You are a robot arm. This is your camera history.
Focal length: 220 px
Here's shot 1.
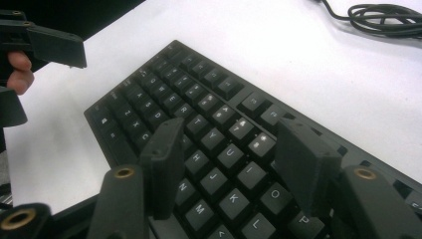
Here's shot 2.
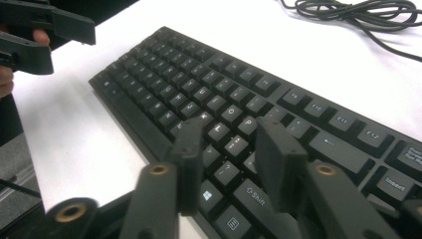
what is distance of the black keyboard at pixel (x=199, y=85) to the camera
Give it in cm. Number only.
20.7
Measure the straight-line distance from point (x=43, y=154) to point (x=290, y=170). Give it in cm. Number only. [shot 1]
24.8
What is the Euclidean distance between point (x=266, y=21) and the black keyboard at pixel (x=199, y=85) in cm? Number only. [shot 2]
14.1
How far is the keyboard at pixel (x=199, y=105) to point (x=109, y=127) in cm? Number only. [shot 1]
8.7
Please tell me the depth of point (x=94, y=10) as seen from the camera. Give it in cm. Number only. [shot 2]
46.6
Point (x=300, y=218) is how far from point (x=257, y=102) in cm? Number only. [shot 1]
8.1
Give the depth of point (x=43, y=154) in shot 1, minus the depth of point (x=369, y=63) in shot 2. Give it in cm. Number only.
3.1
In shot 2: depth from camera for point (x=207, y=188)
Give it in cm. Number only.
14.1
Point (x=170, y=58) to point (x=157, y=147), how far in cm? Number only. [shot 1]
17.2
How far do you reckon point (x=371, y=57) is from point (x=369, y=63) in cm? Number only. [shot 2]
0.9
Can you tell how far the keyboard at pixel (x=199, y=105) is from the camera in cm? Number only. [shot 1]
17.3
